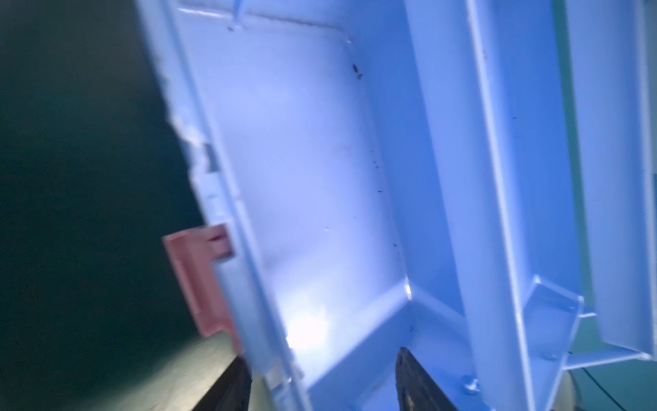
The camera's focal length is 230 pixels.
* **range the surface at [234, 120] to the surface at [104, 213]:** 69 mm.
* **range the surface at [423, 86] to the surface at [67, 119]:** 149 mm.
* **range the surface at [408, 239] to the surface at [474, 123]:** 102 mm.
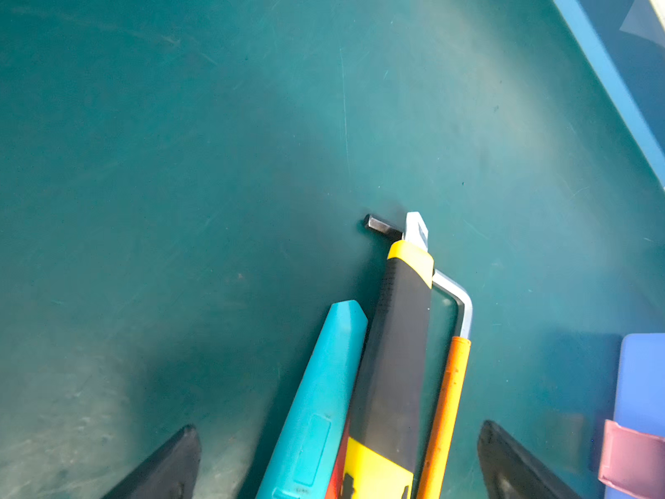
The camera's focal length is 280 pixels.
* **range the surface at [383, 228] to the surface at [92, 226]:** 137 mm.
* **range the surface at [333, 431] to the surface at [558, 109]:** 358 mm.
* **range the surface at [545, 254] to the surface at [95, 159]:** 309 mm.
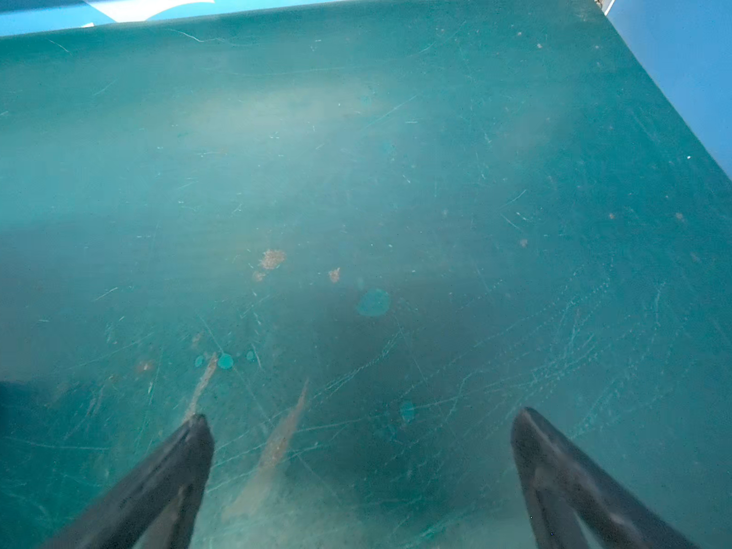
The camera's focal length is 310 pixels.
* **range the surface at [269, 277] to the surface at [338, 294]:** 44 mm.
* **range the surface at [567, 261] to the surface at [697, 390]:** 78 mm.
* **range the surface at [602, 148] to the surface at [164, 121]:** 335 mm.
